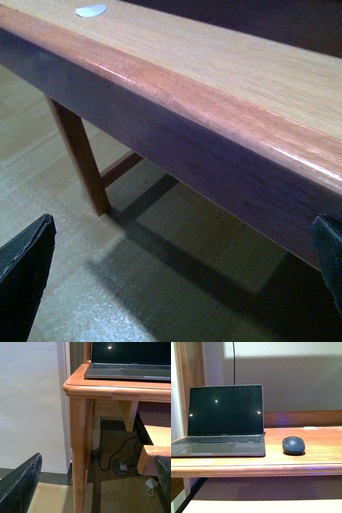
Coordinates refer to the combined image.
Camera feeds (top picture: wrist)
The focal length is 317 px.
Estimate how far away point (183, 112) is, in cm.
12.0
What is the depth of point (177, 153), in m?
0.137
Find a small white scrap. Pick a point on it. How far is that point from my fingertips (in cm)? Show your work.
Where the fingertips would meet: pixel (179, 226), depth ≈ 10.0 cm
Small white scrap: pixel (90, 9), depth ≈ 26.4 cm
Forward = object depth - fingertip depth = 26.4 - 10.0 = 16.4 cm
Right of the fingertips ≈ -6.2 cm
Down from the fingertips ≈ -14.5 cm
Total distance = √(forward² + right² + down²) = √(16.4² + (-6.2)² + (-14.5)²) = 22.8 cm
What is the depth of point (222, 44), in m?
0.199
